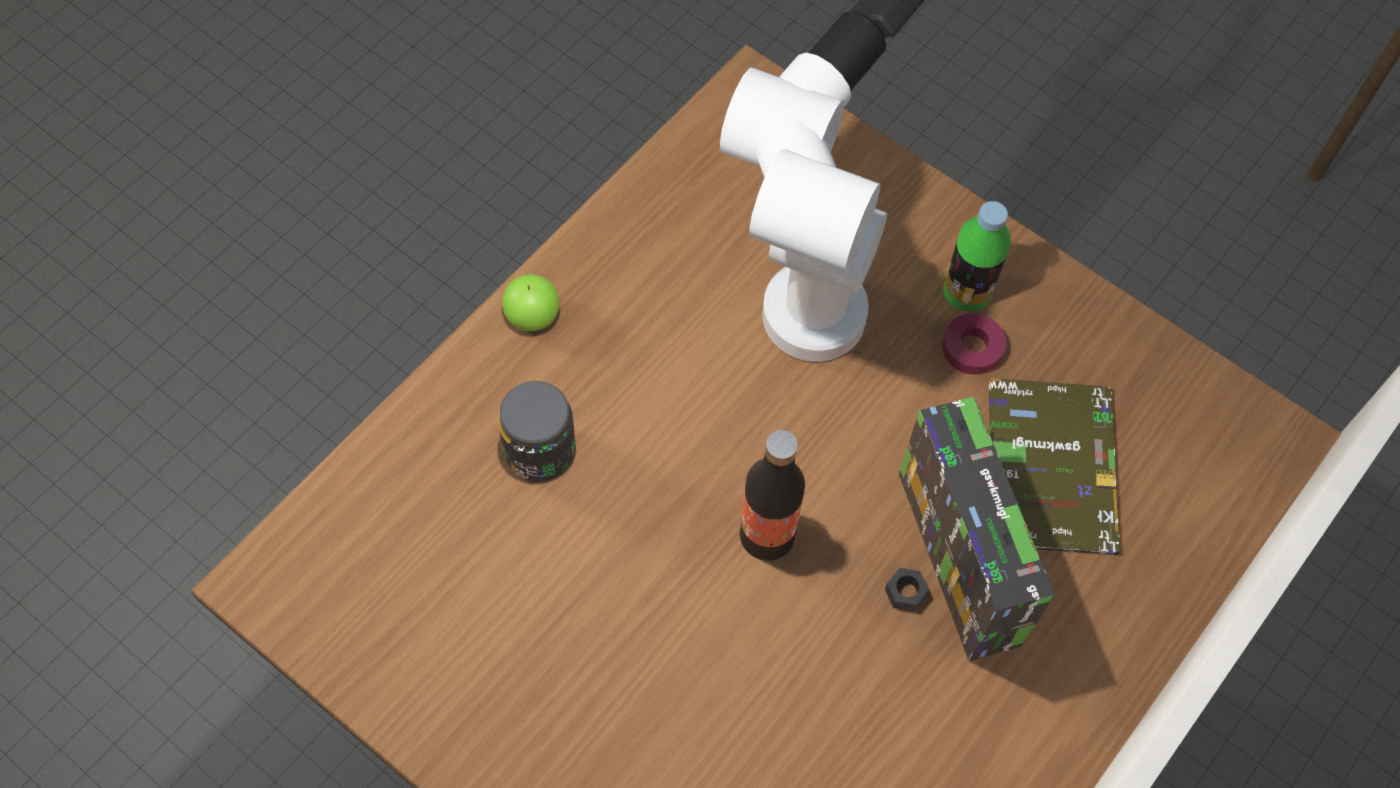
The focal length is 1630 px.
### Farther one, the bottle seen at x=978, y=258 or point x=1349, y=539?
point x=1349, y=539

### Farther one, point x=527, y=422 or point x=1177, y=315?
point x=1177, y=315

### Farther one, point x=991, y=282 or the box seen at x=973, y=529?
point x=991, y=282

### Distance of the jar seen at x=537, y=431 from the lens?
roughly 1.71 m

### Give me the depth of the nut seen at x=911, y=579.
roughly 1.74 m

### How far is point x=857, y=582 from where the picture was taken?
roughly 1.75 m

### Point x=918, y=471 is how far from the camera?
roughly 1.72 m

### Kindly provide the distance between the bottle seen at x=978, y=258 and the jar seen at x=537, y=431.
roughly 0.52 m

